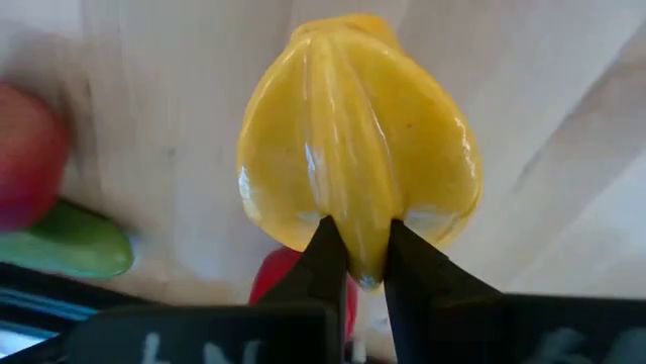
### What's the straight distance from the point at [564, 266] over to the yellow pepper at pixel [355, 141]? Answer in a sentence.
The distance is about 20.0 cm.

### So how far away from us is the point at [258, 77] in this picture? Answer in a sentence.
That's 15.5 cm.

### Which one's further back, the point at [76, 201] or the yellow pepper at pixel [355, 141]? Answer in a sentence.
The farther one is the point at [76, 201].

